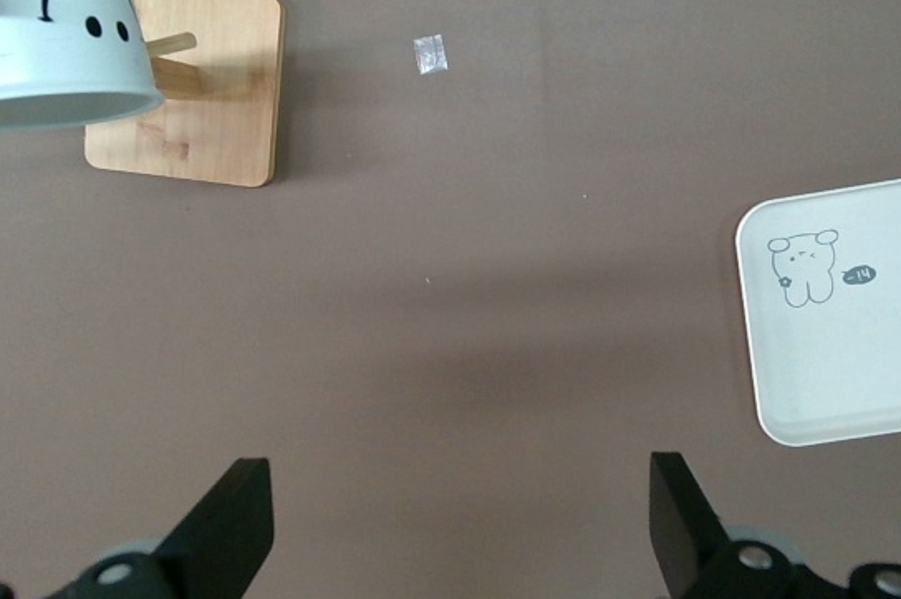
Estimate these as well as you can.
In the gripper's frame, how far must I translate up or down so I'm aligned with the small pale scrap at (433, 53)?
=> 173 millimeters up.
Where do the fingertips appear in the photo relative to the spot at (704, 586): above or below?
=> Above.
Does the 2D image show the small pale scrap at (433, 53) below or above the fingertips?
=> Above.
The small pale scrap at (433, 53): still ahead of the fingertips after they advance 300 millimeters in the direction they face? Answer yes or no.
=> Yes.
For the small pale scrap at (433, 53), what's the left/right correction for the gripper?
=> 50 millimeters left.
